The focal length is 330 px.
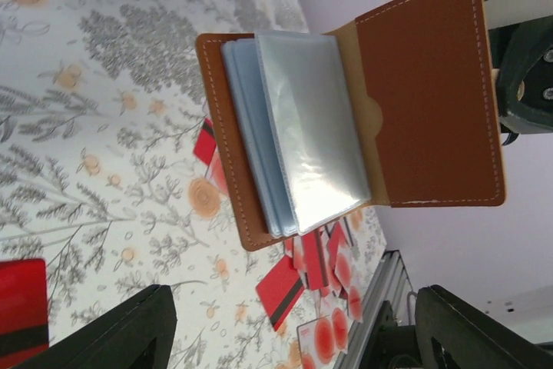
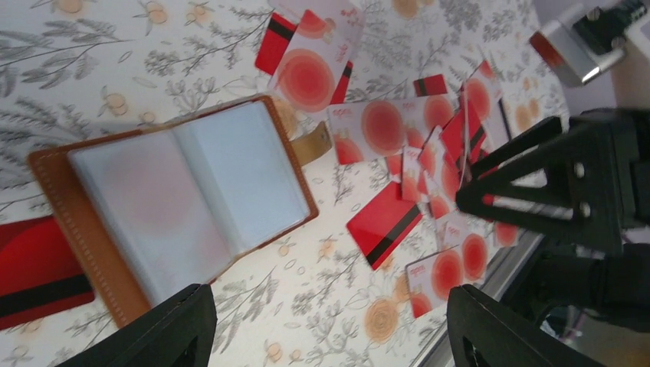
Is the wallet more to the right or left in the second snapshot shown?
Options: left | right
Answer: left
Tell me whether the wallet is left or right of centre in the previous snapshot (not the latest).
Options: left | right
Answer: right
